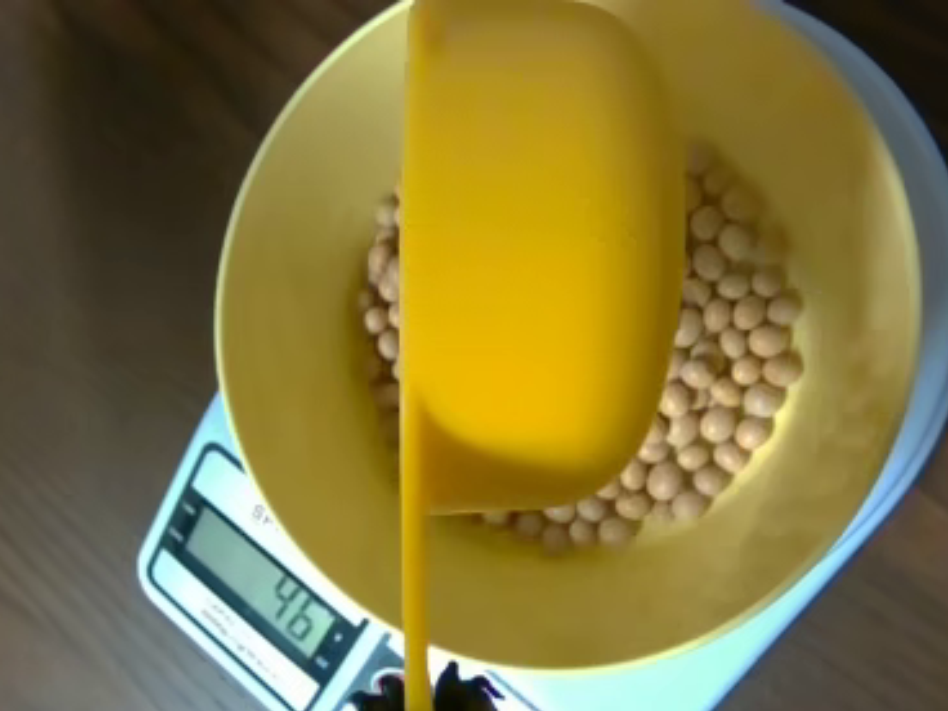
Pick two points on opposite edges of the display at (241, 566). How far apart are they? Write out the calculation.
Real size ≈ 5.1 cm
Edge pixels: (196, 526), (324, 638)
Size in pixels = √((324 - 196)² + (638 - 526)²) = 170 px
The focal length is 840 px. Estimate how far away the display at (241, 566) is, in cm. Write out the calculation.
Distance = focal length · real size / size in pixels = 840 · 5.1 / 170 = 25.2 cm
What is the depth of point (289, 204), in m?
0.16
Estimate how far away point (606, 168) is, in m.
0.08
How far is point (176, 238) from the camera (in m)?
0.26
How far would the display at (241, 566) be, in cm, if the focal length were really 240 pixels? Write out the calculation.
Distance = focal length · real size / size in pixels = 240 · 5.1 / 170 = 7.2 cm
